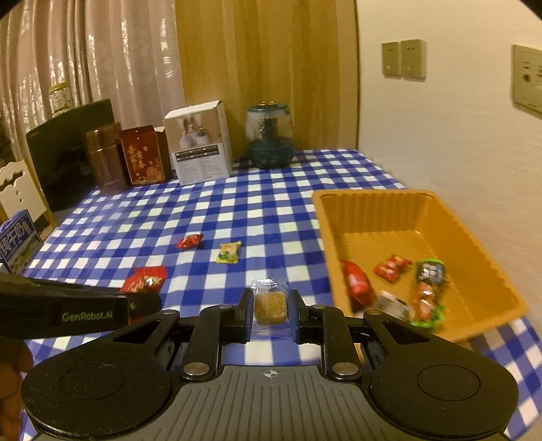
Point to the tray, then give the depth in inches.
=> x=474, y=271, 9.5 in
